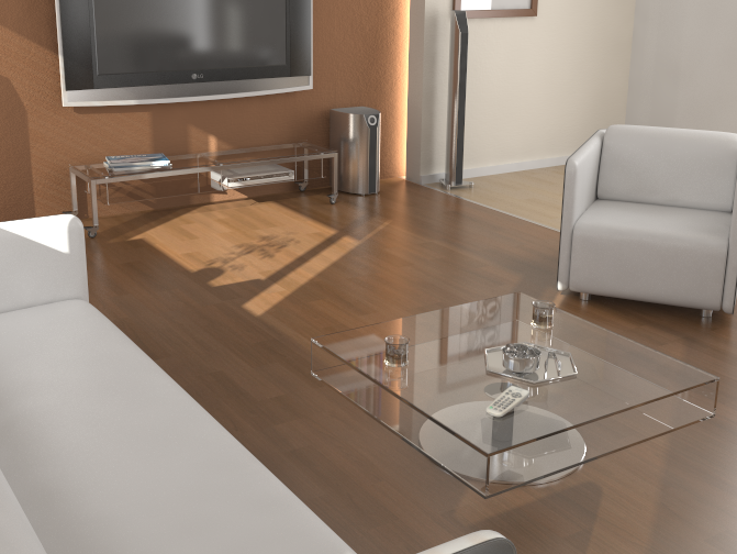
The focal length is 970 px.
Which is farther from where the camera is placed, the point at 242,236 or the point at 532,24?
the point at 532,24

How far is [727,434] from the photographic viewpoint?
3254 mm

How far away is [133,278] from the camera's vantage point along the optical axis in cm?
467

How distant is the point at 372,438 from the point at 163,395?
2.79ft

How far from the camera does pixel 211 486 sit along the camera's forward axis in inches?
85.1

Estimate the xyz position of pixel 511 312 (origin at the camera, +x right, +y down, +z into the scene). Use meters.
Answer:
(0.50, 0.13, 3.45)

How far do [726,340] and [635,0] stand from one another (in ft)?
13.3

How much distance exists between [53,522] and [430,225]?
3.83 meters

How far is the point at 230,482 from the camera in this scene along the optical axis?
218cm

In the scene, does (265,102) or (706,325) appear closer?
(706,325)

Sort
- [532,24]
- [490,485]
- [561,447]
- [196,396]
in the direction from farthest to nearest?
[532,24], [196,396], [561,447], [490,485]

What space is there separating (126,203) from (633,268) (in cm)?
306

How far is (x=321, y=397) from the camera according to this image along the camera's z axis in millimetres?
3472

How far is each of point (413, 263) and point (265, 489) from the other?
9.52 ft

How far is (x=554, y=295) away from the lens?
454 centimetres

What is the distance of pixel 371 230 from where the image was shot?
5.54 meters

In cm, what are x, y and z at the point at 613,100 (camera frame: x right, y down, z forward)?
(189, -136, 746)

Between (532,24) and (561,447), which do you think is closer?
(561,447)

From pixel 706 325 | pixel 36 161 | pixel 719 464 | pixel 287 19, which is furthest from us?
pixel 287 19

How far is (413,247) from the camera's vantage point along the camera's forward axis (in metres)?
5.22

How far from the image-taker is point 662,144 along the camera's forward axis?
4.67 meters

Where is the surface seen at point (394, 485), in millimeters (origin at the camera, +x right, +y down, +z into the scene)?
(78, 615, 2917)

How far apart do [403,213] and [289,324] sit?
1941 millimetres
